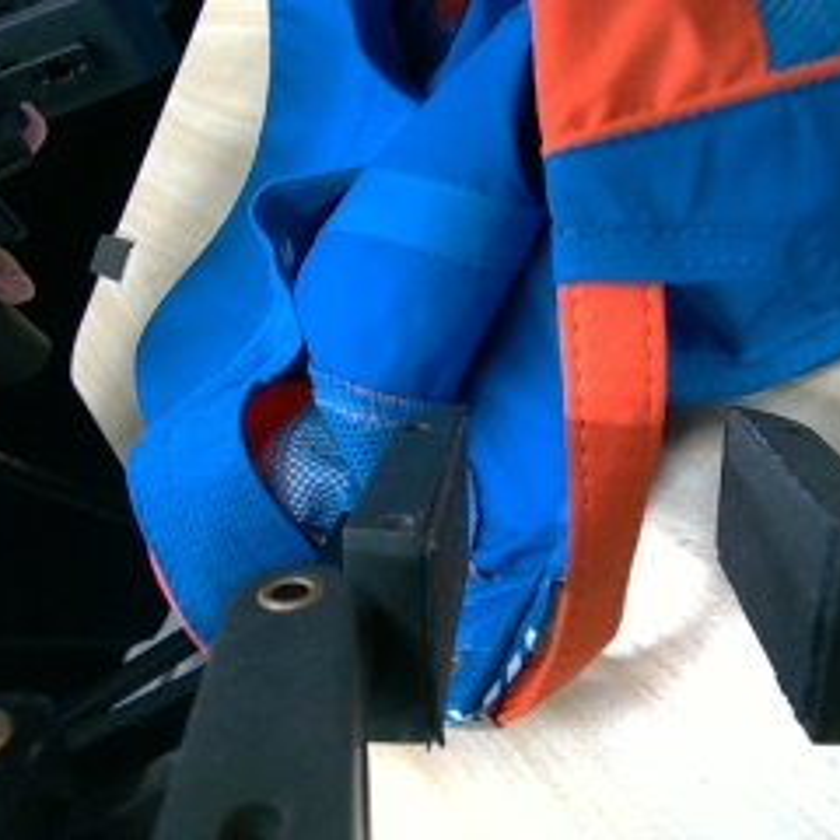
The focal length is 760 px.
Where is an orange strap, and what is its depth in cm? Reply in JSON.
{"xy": [610, 313], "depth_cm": 10.8}
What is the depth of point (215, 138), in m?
0.321
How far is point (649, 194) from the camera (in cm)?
10.7
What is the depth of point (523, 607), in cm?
13.5
